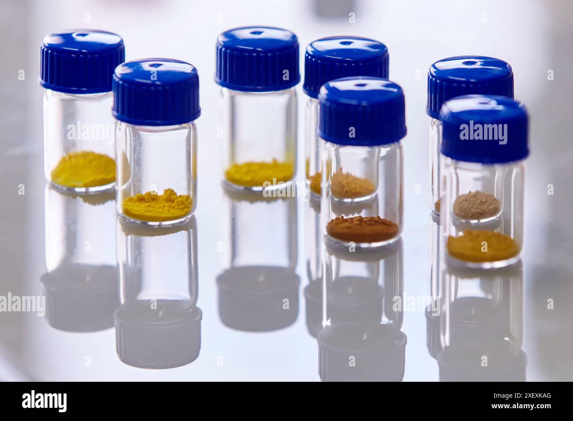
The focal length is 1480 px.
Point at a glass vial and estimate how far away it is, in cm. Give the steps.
Position in the image: (362, 160)
Edges: (360, 76), (362, 248)
Size in the image = √((362 − 360)² + (248 − 76)²) = 172 px
Actual size ≈ 4.6 cm
Depth = focal length × actual size / size in the image = 1480 × 4.6 / 172 = 39.6 cm
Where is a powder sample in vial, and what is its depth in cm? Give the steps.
Position in the image: (481, 246)
Edges: (447, 245), (519, 247)
Size in the image = √((519 − 447)² + (247 − 245)²) = 72 px
Actual size ≈ 1.8 cm
Depth = focal length × actual size / size in the image = 1480 × 1.8 / 72 = 37.0 cm
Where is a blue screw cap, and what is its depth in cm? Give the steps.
Position in the image: (361, 112)
Edges: (320, 110), (404, 112)
Size in the image = √((404 − 320)² + (112 − 110)²) = 84 px
Actual size ≈ 2.2 cm
Depth = focal length × actual size / size in the image = 1480 × 2.2 / 84 = 38.8 cm
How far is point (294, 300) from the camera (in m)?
0.373
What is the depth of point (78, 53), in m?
0.412
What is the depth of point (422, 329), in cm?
36.0
